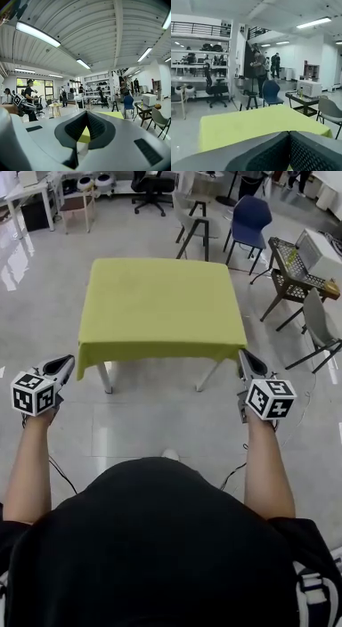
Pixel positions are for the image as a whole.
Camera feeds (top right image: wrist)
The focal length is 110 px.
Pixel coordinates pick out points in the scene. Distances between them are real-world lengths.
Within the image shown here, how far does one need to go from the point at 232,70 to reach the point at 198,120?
2.323 metres

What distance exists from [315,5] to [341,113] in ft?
10.611

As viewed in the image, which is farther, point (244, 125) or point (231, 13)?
point (231, 13)

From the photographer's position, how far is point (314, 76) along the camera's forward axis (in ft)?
18.911

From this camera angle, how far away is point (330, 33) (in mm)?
4819

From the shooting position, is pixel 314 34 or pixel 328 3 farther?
pixel 314 34

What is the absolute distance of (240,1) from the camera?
10.767ft

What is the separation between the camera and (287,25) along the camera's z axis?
502.1 cm

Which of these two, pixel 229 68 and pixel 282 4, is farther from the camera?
pixel 229 68

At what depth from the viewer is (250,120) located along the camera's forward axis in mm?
1039

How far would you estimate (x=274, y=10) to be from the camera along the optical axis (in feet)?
12.042

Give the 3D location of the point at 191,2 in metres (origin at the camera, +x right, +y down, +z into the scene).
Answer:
(-2.298, -2.622, 3.224)

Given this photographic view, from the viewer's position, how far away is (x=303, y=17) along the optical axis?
12.536 feet

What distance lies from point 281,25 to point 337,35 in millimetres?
3266

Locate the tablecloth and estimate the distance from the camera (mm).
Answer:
(243, 125), 946 mm

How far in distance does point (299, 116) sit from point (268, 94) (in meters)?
1.985

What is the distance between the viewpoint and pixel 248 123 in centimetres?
98.1

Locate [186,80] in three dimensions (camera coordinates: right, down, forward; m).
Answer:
(-2.315, -0.131, 3.728)
